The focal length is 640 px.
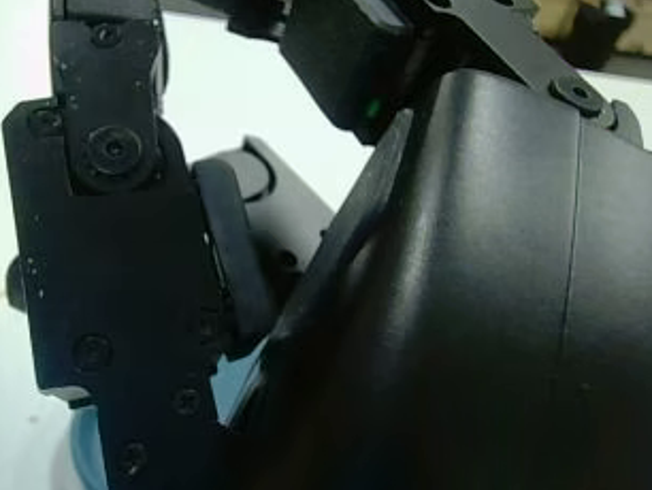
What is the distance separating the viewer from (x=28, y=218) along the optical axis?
0.234 feet

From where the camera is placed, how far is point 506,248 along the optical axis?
0.219 ft

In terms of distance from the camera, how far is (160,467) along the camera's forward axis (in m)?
0.069

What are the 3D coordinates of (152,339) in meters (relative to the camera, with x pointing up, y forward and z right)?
(-0.011, 0.072, -0.020)

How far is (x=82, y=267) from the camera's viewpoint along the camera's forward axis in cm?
7.2

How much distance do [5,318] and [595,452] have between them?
250 millimetres

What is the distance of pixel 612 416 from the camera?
6.2 centimetres

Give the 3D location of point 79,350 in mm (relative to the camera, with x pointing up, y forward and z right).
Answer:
(-12, 70, -28)

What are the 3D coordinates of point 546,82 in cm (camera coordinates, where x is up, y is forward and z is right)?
(2.3, 9.5, 3.1)

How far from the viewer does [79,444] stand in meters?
0.219

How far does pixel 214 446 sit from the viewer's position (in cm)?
7.1

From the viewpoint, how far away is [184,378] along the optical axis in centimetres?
7.1

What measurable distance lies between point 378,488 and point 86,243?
0.136 feet

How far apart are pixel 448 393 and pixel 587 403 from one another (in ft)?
0.042

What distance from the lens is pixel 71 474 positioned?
0.213 metres

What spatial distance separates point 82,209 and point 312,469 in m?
0.039
